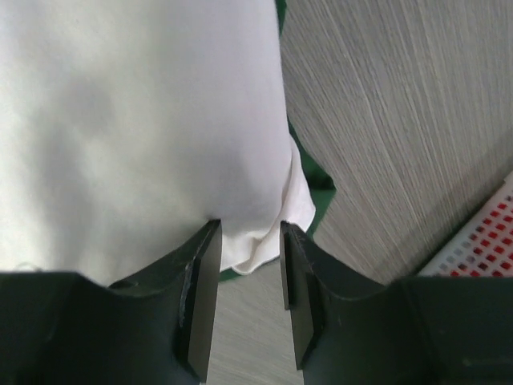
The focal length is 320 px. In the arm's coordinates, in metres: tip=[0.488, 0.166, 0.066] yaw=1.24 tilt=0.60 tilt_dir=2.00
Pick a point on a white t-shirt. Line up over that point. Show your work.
White t-shirt: pixel (145, 131)
Where the gripper would land: (233, 208)
Gap right in the image ≈ -0.036 m
Gap up in the image ≈ 0.043 m
Image right, in the arm's axes = (cos(yaw), sin(yaw)) = (cos(1.24), sin(1.24)) = (0.325, 0.946)
Image up, in the arm's axes = (-sin(yaw), cos(yaw)) = (-0.946, 0.325)
Move = gap right · image right + gap up · image up = -0.036 · (0.325, 0.946) + 0.043 · (-0.946, 0.325) = (-0.052, -0.020) m
New position = tip + move = (0.488, 0.166) + (-0.052, -0.020) = (0.436, 0.146) m
Length of the move = √((-0.052)² + (-0.020)²) = 0.056 m
Lined up before moving (within 0.02 m)? 0.056 ≥ 0.02, so no
